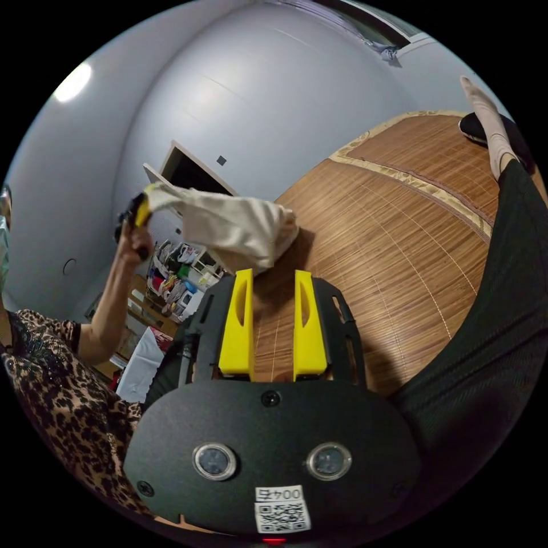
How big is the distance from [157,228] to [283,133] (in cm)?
314.4

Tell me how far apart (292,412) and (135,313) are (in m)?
4.880

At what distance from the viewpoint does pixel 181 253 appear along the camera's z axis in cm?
282.6

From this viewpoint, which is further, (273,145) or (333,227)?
(273,145)

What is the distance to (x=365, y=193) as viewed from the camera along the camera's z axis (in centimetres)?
42.6

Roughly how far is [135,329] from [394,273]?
4913mm

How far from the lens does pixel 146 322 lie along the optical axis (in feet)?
10.594

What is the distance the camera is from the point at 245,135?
5.203ft

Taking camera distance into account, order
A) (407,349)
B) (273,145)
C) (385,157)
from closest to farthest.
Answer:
(407,349) < (385,157) < (273,145)

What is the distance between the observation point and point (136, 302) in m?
3.294

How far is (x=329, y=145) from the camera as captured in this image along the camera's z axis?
1.472 metres

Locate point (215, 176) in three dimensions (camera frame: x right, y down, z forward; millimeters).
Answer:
(-901, -1538, 2049)

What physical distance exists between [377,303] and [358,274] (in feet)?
0.253

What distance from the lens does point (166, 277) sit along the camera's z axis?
280.3 centimetres

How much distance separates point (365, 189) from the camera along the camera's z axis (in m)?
0.441

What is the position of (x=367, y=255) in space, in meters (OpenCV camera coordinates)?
(0.188, -0.045, 0.291)

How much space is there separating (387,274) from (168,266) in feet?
11.379

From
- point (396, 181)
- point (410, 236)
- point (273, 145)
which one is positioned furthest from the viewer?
point (273, 145)

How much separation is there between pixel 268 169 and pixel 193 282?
7.672ft

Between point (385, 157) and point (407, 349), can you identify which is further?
point (385, 157)

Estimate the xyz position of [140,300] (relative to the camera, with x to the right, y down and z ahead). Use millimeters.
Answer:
(-3623, 614, 3374)

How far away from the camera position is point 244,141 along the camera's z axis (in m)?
1.649

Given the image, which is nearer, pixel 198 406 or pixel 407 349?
pixel 198 406
